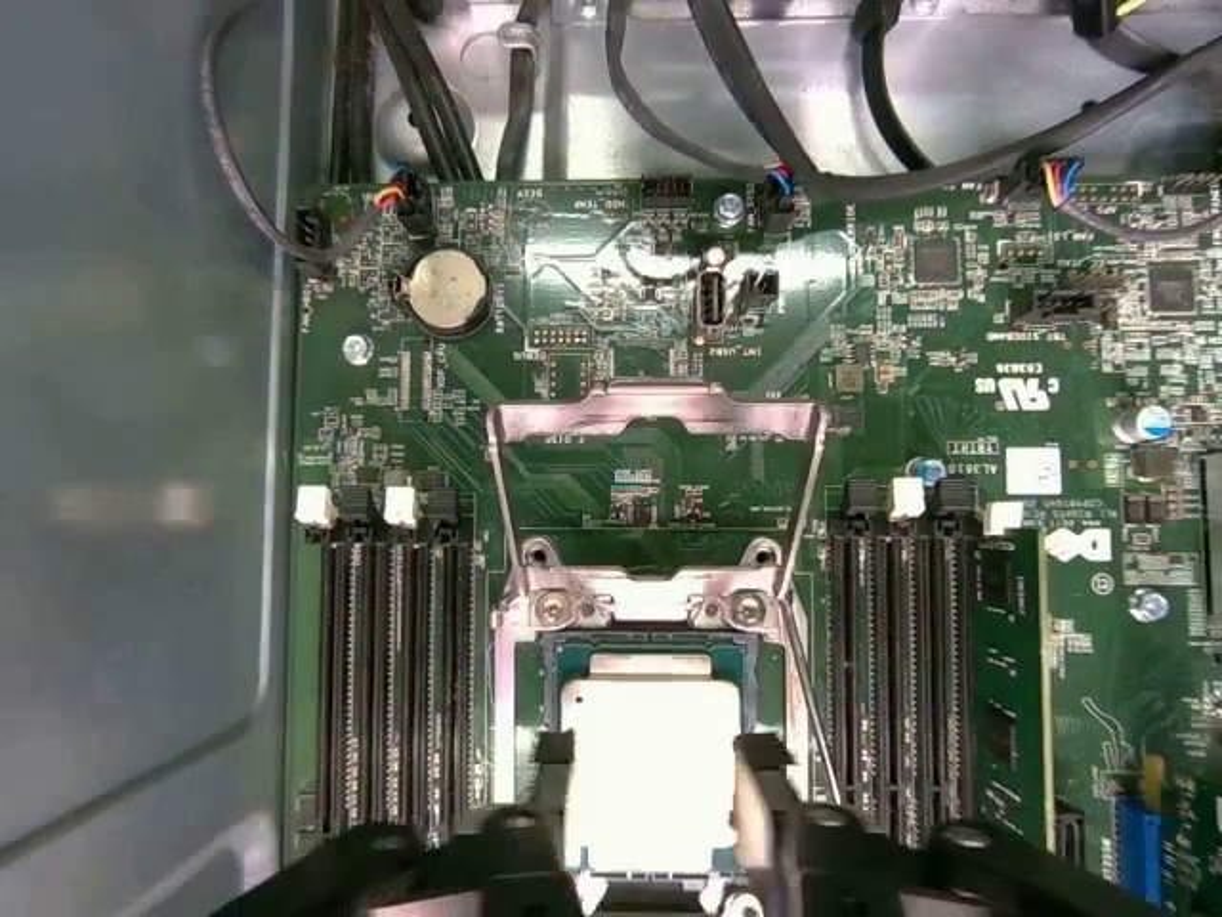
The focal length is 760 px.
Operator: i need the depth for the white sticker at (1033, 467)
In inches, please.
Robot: 7.3 in.
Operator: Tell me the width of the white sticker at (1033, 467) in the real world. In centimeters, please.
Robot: 1.4 cm.
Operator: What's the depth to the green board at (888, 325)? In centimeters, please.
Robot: 18.8 cm.
